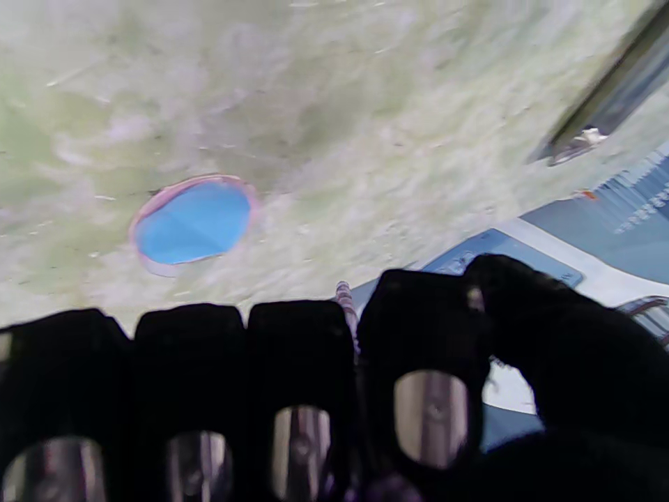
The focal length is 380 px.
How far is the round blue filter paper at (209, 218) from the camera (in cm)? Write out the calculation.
Actual span ≈ 7.9 cm
Edges: (135, 239), (250, 207)
Span in pixels = √((250 − 135)² + (239 − 207)²) = 119 px
Depth = focal length × actual span / span in pixels = 380 × 7.9 / 119 = 25.2 cm
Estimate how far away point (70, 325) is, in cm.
8.1
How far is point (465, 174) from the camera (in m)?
0.41
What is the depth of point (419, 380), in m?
0.07
